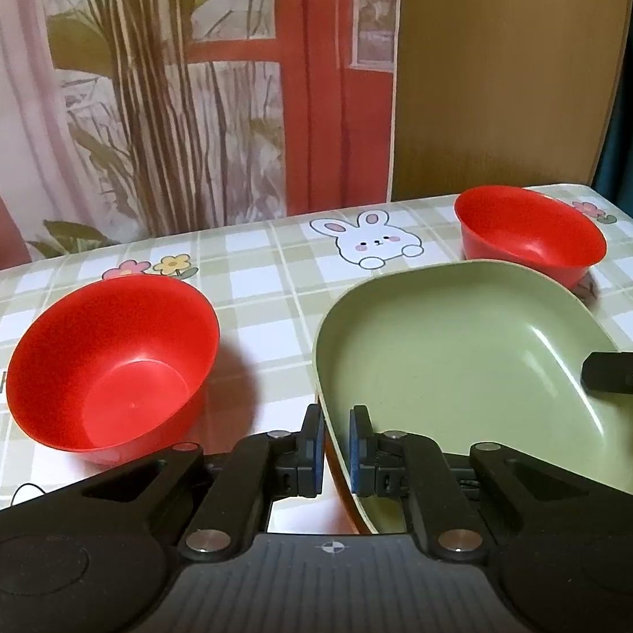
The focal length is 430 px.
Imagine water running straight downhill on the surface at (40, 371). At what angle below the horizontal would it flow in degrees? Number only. 66
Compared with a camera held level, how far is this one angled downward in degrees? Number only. 42
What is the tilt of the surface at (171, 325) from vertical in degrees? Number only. 25
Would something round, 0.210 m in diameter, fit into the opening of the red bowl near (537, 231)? no
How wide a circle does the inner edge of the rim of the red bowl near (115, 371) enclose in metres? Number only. 0.109
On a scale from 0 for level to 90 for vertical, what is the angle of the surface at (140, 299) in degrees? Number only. 63
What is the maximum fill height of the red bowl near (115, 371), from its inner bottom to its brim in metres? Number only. 0.046
